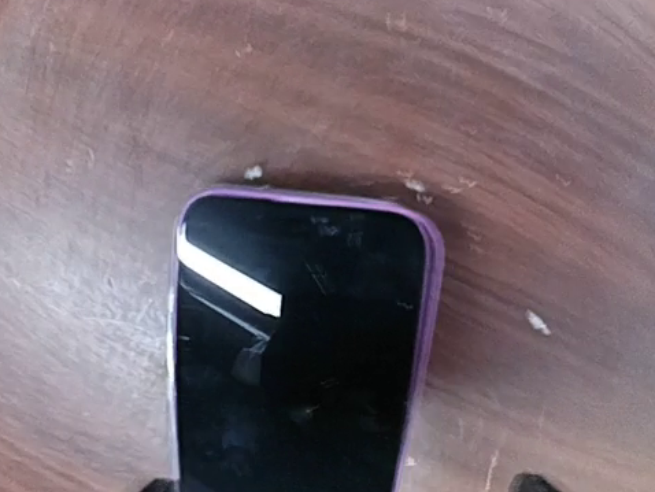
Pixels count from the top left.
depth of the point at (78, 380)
5.6 inches
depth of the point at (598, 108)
5.4 inches
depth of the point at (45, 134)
5.4 inches
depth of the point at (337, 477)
5.2 inches
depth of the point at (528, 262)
5.6 inches
